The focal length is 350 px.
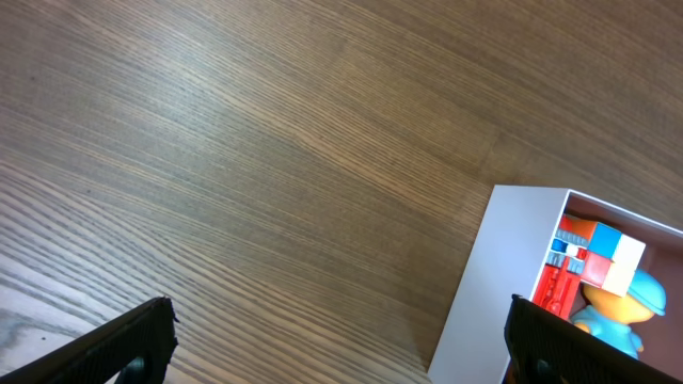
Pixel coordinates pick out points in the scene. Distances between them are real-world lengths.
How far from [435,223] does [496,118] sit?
0.370ft

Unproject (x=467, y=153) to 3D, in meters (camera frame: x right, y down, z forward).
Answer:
(0.116, -0.037, 0.318)

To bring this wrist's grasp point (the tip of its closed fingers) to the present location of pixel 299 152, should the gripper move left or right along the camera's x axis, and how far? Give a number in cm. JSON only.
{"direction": "left", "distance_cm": 3.6}

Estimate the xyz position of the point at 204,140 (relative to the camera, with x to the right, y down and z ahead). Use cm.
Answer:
(-11.5, -4.4, 29.0)

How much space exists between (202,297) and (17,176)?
0.174m

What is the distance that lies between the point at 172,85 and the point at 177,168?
2.68 inches

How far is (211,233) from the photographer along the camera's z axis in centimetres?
29.4

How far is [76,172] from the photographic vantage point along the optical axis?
0.916 ft

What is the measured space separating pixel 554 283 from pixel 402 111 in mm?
184

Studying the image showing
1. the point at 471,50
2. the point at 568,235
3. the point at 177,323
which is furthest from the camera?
the point at 471,50

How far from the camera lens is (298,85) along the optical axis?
0.977ft

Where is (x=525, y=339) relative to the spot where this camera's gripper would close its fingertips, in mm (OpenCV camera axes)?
(47, 3, -10)

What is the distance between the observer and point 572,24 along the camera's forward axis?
0.326m

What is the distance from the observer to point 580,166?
1.093 ft

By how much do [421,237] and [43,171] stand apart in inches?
12.62

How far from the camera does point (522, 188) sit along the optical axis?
283mm

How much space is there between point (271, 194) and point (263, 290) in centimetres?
8.4

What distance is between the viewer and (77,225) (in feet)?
0.921

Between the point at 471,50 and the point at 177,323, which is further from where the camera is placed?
the point at 471,50

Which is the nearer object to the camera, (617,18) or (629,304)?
(629,304)

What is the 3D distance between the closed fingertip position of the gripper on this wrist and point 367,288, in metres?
0.225

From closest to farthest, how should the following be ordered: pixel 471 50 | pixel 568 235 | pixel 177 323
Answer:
pixel 568 235
pixel 177 323
pixel 471 50

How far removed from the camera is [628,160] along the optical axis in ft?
1.113

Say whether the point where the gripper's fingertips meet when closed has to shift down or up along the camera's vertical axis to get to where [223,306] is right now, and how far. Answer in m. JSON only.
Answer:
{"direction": "down", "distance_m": 0.064}

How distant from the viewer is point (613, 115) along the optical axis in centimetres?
33.5

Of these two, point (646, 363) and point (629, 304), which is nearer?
point (629, 304)

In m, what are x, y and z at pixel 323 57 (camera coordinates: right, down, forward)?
(-0.016, -0.118, 0.300)
